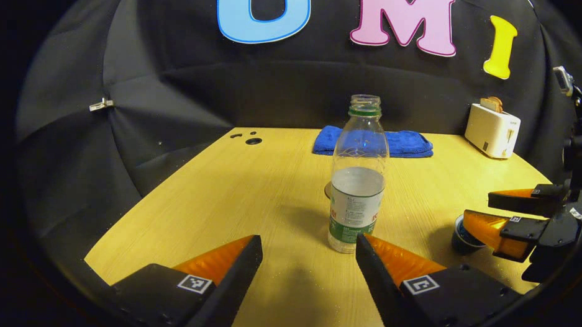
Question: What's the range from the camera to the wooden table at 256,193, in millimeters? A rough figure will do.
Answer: 374 mm

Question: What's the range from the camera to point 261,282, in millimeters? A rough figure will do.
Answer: 206 mm

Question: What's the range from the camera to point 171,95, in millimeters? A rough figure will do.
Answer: 584 mm

